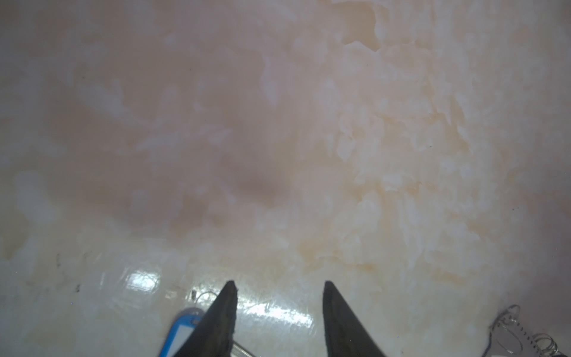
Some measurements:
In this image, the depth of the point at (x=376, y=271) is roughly 16.4 cm.
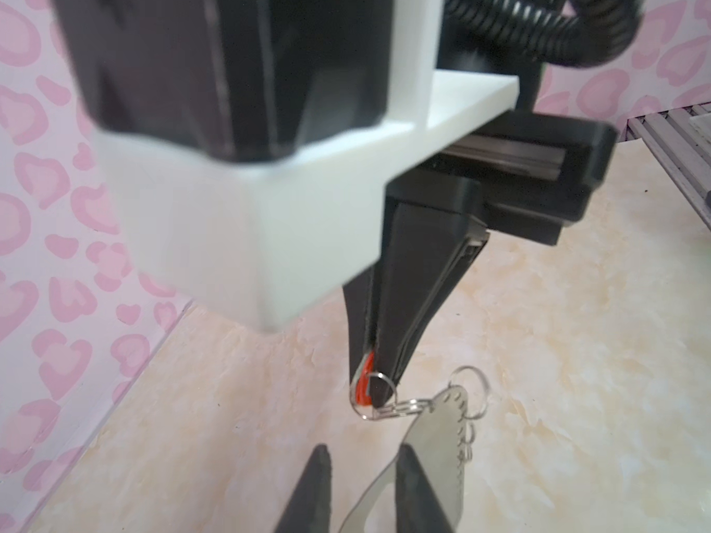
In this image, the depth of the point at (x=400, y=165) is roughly 5.2 cm.
